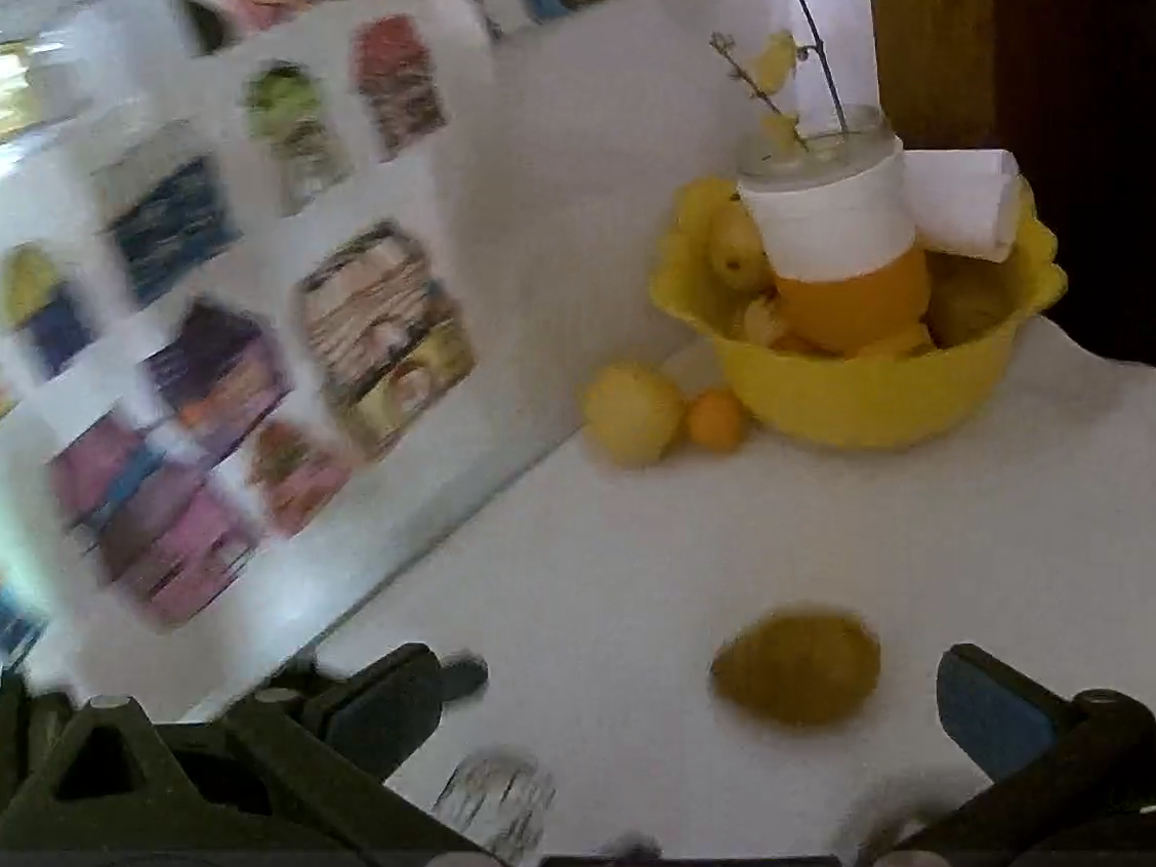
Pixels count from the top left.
**Question:** Is a small leftward camera yaw a good way to centre the yellow bowl at (x=865, y=401)?
**Answer:** No.

**Question:** To tow the yellow bowl at (x=865, y=401) closer to the centre of the photo, which side of it should the rope be tied to, left or right?
**Answer:** Left.

